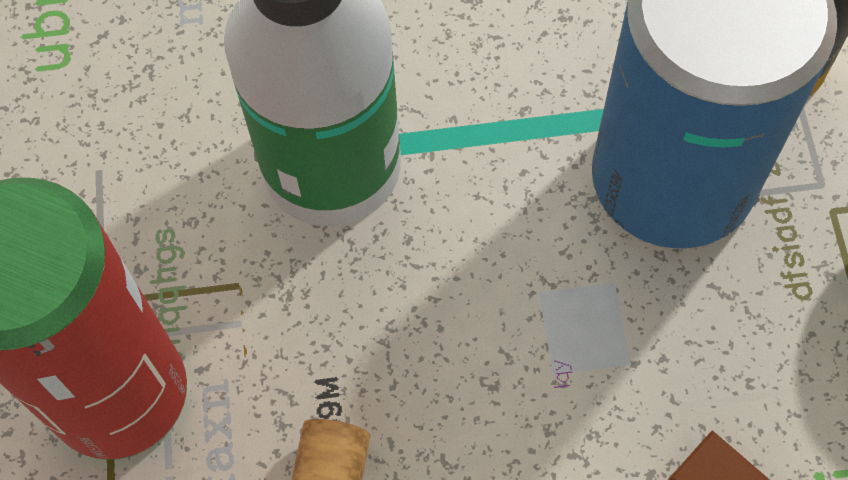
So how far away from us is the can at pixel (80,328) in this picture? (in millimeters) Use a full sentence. The can at pixel (80,328) appears at a camera distance of 366 mm.
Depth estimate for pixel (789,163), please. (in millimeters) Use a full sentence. Pixel (789,163) appears at a camera distance of 519 mm.
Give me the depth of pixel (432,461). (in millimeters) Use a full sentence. Along the camera's viewing axis, pixel (432,461) is 474 mm out.
